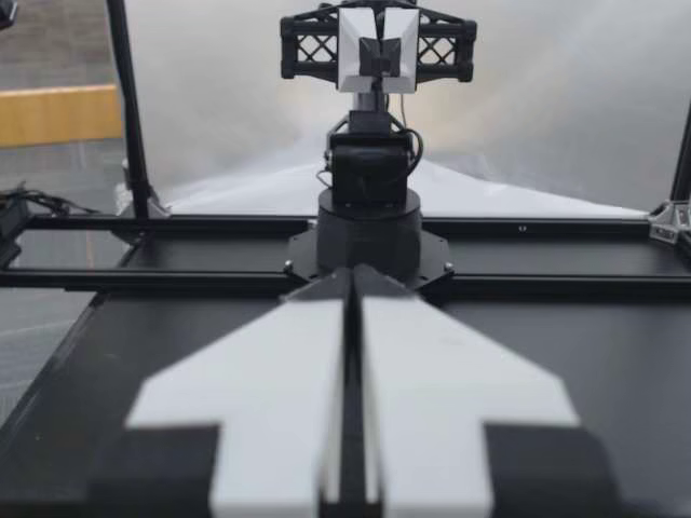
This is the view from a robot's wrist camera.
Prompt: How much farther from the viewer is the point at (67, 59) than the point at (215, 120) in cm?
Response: 43

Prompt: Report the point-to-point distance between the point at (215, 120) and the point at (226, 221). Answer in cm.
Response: 15

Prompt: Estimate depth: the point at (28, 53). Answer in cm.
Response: 127

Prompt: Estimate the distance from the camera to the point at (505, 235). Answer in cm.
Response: 77

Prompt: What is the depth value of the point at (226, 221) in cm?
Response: 79

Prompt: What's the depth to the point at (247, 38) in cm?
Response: 80

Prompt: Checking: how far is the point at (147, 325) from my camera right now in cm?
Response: 63

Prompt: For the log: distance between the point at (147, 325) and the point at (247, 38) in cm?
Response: 37

